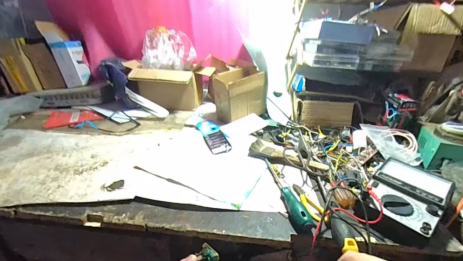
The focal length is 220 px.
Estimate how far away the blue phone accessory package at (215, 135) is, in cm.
65.1
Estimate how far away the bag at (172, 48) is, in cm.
80.8
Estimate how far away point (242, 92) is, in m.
0.673
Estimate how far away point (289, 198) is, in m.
0.443
